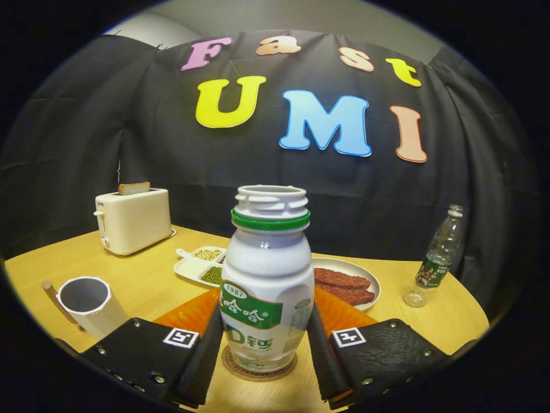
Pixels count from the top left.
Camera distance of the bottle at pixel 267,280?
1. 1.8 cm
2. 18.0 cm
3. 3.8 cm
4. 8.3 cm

4

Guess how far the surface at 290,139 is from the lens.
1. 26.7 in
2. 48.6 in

1

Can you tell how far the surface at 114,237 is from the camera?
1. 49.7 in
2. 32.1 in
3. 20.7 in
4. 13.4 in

4

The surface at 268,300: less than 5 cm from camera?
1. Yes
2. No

2

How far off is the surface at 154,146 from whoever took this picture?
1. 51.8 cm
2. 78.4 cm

2

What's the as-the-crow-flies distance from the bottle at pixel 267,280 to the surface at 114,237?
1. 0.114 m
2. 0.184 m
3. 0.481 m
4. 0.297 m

3

